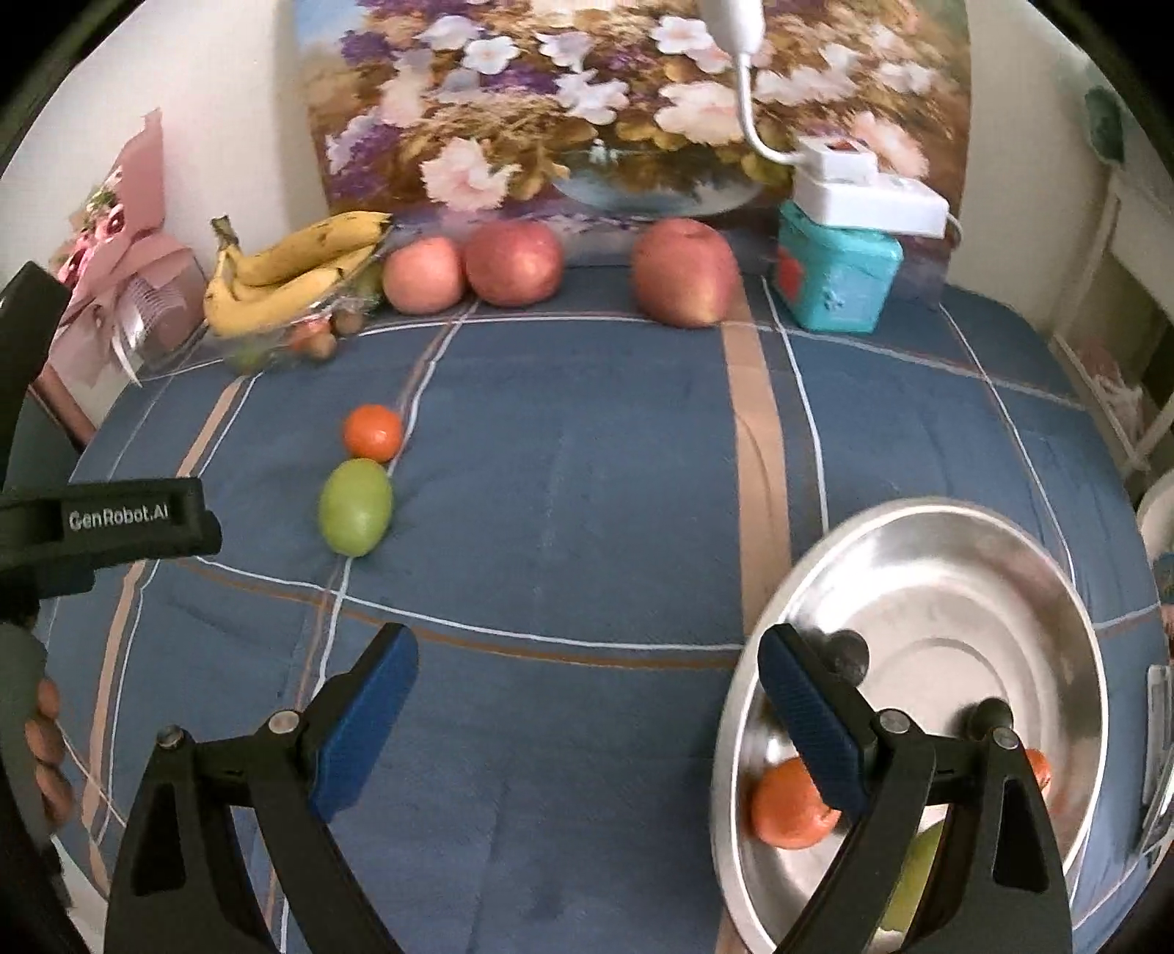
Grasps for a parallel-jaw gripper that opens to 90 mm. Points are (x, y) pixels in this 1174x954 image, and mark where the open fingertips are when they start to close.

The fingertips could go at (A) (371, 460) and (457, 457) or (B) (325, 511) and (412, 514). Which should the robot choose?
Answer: B

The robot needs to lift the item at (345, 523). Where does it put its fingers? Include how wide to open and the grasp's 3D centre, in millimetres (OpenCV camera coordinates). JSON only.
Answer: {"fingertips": [[311, 513], [430, 513]], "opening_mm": 79, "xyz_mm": [-117, 5, 220]}

